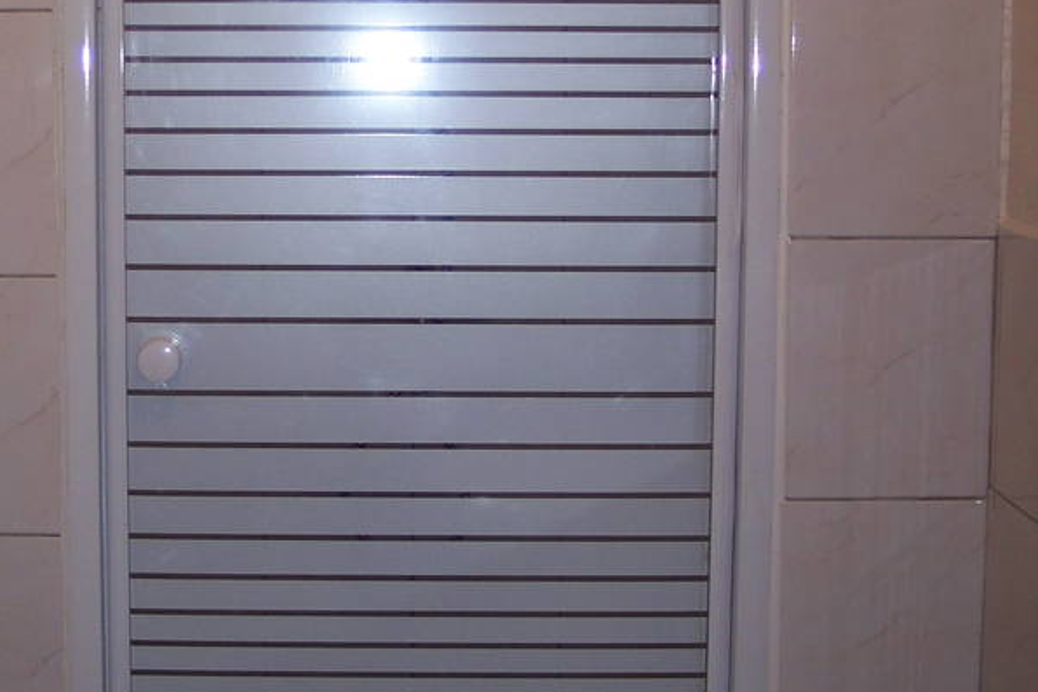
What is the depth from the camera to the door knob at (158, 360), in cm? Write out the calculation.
Edge pixels: (158, 336), (158, 386)
Real size parallel to the image plane ≈ 4.7 cm
Size in pixels = 386 − 336 = 50 px
Focal length ≈ 2070 px
Distance from the camera = focal length × real size ÷ size in pixels = 2070 × 4.7 ÷ 50 = 194.6 cm
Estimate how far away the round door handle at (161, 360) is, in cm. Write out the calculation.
Edge pixels: (158, 335), (158, 386)
Real size parallel to the image plane ≈ 4.8 cm
Size in pixels = 386 − 335 = 51 px
Distance from the camera = focal length × real size ÷ size in pixels = 2070 × 4.8 ÷ 51 = 194.8 cm
